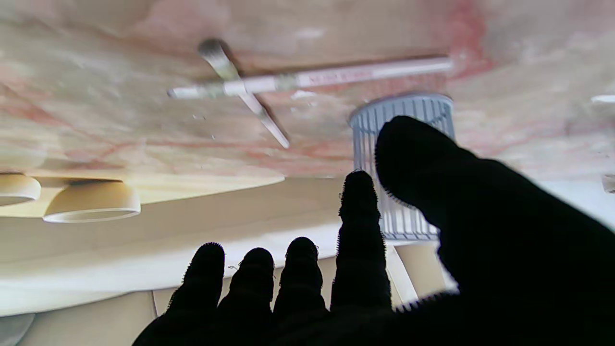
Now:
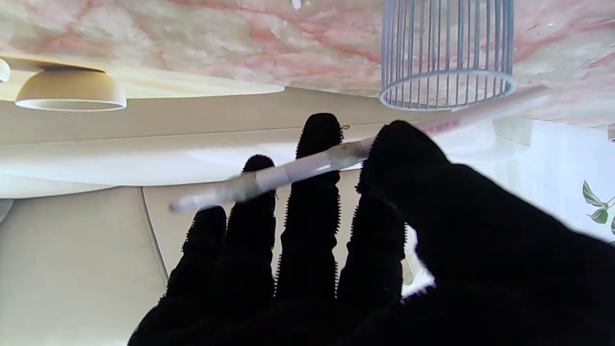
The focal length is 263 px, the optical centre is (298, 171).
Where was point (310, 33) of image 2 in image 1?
[299, 153]
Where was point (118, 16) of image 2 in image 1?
[136, 154]
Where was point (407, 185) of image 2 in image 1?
on the gripper
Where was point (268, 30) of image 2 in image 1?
[263, 153]
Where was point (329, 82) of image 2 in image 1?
[324, 173]
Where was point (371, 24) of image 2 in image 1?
[351, 145]
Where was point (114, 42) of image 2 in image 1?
[131, 165]
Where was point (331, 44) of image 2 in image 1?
[319, 156]
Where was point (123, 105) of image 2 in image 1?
[137, 211]
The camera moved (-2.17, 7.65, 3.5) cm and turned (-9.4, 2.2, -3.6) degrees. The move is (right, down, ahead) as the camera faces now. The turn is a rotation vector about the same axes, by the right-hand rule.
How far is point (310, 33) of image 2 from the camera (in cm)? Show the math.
In image 1: (299, 153)
Lens distortion: small
With the camera's turn undone = (299, 153) rotated by (9.4, -2.2, 3.6) degrees = (291, 109)
Disparity in y = 109 − 33 = 76 px
Pixels from centre = 109 − 171 = -62 px
Depth = (focal length × move down − pixels from centre × move ahead) / disparity = (263 × 7.65 − (-62) × 3.5) / 76 = (2011.95 − (-217)) / 76 = 2228.95 / 76 = 29.3 cm
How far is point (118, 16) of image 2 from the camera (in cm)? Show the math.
In image 1: (136, 154)
Lens distortion: small
With the camera's turn undone = (136, 154) rotated by (9.4, -2.2, 3.6) degrees = (120, 98)
Disparity in y = 98 − 16 = 82 px
Pixels from centre = 98 − 171 = -73 px
Depth = (focal length × move down − pixels from centre × move ahead) / disparity = (263 × 7.65 − (-73) × 3.5) / 82 = (2011.95 − (-255.5)) / 82 = 2267.45 / 82 = 27.7 cm
